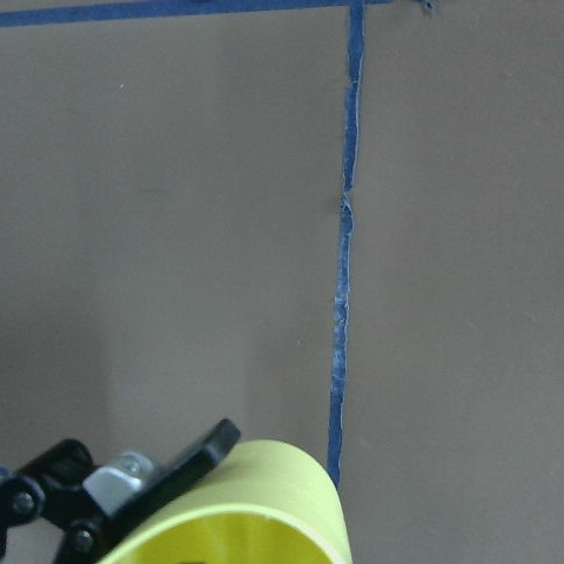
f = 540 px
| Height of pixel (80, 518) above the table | 21 cm |
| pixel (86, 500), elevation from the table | 21 cm |
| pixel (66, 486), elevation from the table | 21 cm |
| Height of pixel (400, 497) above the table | 0 cm |
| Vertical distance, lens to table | 30 cm |
